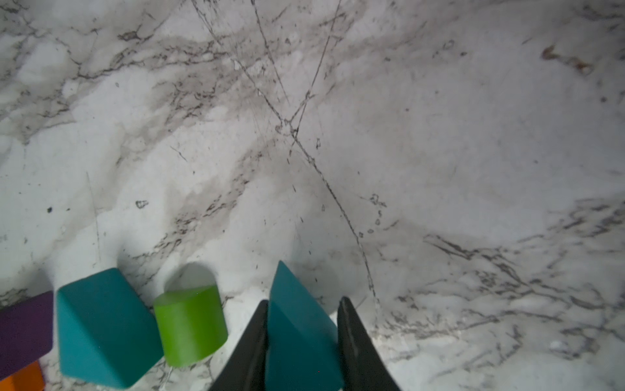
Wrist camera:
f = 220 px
Can you tell how far pixel x=541, y=262 is from the camera?
(a) 60 millimetres (b) 143 millimetres (c) 93 millimetres
-> (c)
Tell me which of pixel x=428, y=47 and pixel x=68, y=18 sits nearer to the lens.
(a) pixel x=428, y=47 (b) pixel x=68, y=18
-> (a)
Pixel x=293, y=207 — depth?
(a) 69 millimetres (b) 42 millimetres (c) 113 millimetres
-> (c)
Is pixel x=410, y=337 more remote from the camera than pixel x=135, y=173?
(a) Yes (b) No
-> (b)
Is pixel x=285, y=119 less than 77 millimetres out from the lens?
(a) No (b) Yes
-> (a)
